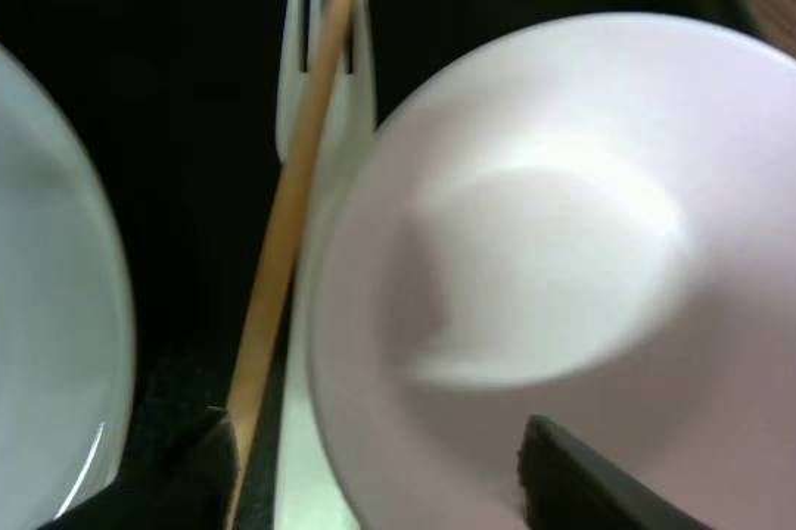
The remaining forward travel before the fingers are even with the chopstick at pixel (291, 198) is four centimetres.
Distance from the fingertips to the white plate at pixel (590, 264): eight centimetres.
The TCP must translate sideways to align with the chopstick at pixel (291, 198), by two centimetres left.
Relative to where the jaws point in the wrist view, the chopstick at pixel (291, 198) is four centimetres up.
